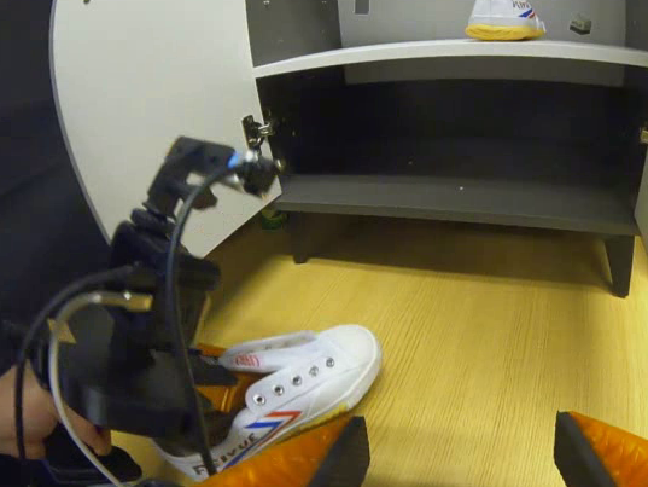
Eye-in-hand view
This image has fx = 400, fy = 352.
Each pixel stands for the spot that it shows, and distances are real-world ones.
Checking: how far is the spot at (x=362, y=266) from the spot at (x=461, y=68)?
Answer:
It comes to 41.1 centimeters.
Camera-to-spot at (x=362, y=266) range?
Answer:
The camera is 55.3 centimeters from the spot at (x=362, y=266).
Tell me how far into the scene the spot at (x=280, y=328) sits, measured from the camera.
Answer:
Roughly 48.1 centimeters.
Length of the straight line joining the spot at (x=367, y=299) and the spot at (x=436, y=382)?
Answer:
Straight line: 16.8 centimeters.
How far is the spot at (x=321, y=144) from where the picture was taken?
Answer:
That's 62.5 centimeters.
Estimate the camera's range to the spot at (x=461, y=68).
Answer:
Roughly 56.4 centimeters from the viewpoint.
What is the depth value of the spot at (x=367, y=299)?
Answer:
I'd say 48.9 centimeters.
What's the distance to the spot at (x=436, y=382) from the camera position?
Answer:
Estimated at 34.8 centimeters.
